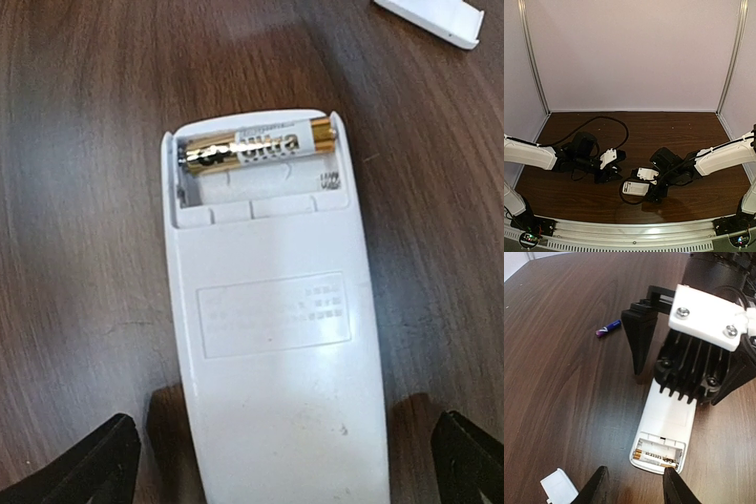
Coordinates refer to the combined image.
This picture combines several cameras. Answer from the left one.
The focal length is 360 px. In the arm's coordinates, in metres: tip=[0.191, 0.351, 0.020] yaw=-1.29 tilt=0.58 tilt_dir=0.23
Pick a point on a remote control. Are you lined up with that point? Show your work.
Remote control: at (271, 337)
Where the gripper would land: (287, 440)
Error right in the picture ≈ -0.003 m
Error up in the picture ≈ 0.031 m
Picture right, in the arm's axes = (cos(yaw), sin(yaw)) = (cos(-1.29), sin(-1.29)) = (0.277, -0.961)
Picture up, in the arm's axes = (-sin(yaw), cos(yaw)) = (0.961, 0.277)
Move = error right × picture right + error up × picture up = -0.003 × (0.277, -0.961) + 0.031 × (0.961, 0.277) = (0.029, 0.011) m
Goal = tip + move = (0.191, 0.351) + (0.029, 0.011) = (0.220, 0.362) m
Length of the move = √(0.029² + 0.011²) = 0.031 m
Lined up (within 0.02 m)? 0.031 ≥ 0.02, so no
